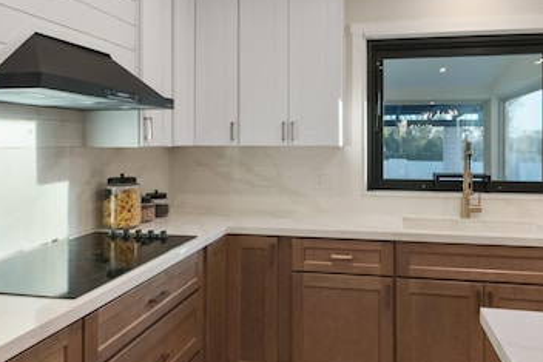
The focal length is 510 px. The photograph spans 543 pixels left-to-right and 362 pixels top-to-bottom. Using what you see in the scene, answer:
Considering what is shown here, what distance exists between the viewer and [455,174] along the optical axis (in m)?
3.17

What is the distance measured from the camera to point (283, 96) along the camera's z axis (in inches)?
118

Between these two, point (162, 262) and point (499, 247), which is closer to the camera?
point (162, 262)

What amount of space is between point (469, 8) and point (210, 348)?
2409 millimetres

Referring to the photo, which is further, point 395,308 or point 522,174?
point 522,174

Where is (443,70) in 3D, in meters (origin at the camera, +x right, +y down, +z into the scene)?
(1.10, -0.71, 3.18)

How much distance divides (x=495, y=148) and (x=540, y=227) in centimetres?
55

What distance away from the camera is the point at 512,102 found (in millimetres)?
3127

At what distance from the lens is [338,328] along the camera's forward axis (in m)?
2.70

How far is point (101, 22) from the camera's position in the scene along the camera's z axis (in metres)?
2.10

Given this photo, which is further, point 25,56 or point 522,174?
point 522,174

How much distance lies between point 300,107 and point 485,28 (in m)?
1.20

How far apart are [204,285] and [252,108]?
110cm

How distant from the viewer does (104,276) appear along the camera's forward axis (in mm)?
1771

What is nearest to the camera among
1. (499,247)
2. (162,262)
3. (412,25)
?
(162,262)

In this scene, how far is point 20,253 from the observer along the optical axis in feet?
6.94

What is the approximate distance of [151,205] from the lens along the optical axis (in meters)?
2.93

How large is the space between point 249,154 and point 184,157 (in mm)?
447

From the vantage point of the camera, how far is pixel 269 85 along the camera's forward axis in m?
3.00

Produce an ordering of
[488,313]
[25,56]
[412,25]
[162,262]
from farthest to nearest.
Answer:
[412,25], [162,262], [25,56], [488,313]

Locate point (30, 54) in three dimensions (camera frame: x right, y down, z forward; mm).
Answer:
(-755, -398, 1575)

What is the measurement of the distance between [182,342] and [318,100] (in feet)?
4.89

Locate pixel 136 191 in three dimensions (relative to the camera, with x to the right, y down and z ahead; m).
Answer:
(-0.70, 0.05, 2.69)
